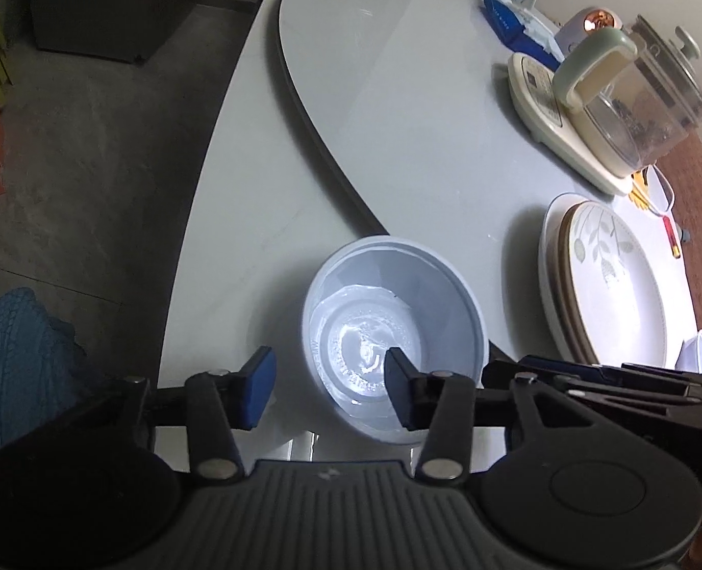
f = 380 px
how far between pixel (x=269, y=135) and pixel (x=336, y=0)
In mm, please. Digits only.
246
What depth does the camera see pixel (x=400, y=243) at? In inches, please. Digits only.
8.6
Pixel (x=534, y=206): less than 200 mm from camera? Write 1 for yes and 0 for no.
0
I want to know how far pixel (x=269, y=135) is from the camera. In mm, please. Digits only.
283
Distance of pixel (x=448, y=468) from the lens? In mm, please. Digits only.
64
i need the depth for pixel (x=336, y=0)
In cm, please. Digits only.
37.1
